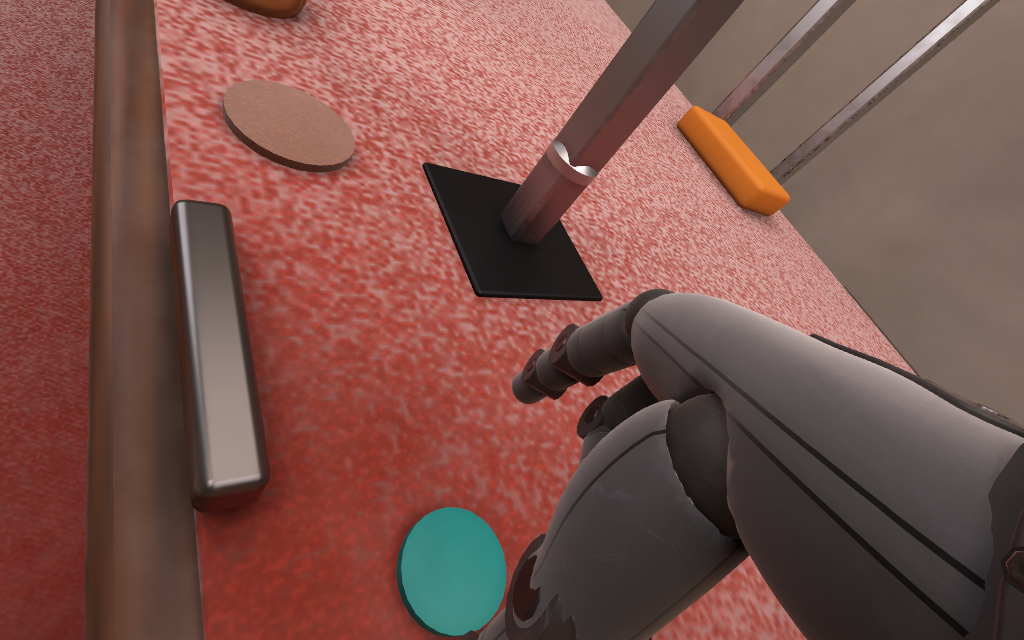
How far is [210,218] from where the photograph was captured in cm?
22.0

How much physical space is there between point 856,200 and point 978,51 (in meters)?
0.57

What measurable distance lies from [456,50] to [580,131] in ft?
1.04

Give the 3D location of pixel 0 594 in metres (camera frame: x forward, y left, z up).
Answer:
(0.625, 0.658, -0.353)

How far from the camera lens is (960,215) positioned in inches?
67.17

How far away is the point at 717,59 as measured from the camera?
2.38 m

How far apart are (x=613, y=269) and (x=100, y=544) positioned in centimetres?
39.0

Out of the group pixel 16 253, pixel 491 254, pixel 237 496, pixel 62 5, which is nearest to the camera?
pixel 237 496

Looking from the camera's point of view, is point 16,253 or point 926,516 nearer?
point 926,516

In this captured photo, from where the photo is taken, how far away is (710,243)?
63.8 centimetres

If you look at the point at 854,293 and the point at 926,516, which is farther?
the point at 854,293

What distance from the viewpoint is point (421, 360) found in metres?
0.27

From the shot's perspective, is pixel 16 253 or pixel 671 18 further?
pixel 16 253

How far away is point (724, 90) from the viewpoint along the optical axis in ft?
7.73

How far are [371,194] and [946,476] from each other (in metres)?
0.33

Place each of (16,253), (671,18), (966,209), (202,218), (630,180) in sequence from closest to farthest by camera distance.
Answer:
(202,218) < (671,18) < (630,180) < (16,253) < (966,209)

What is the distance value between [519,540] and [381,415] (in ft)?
0.30

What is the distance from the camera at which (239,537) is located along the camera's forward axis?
17.7 centimetres

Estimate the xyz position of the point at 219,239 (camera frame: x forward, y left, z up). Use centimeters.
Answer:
(21.6, 13.0, 3.6)

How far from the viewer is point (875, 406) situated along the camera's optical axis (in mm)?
62

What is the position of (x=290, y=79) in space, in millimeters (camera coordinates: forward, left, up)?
(353, 161, 175)

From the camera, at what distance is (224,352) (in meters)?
0.19

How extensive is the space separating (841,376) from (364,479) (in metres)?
0.19
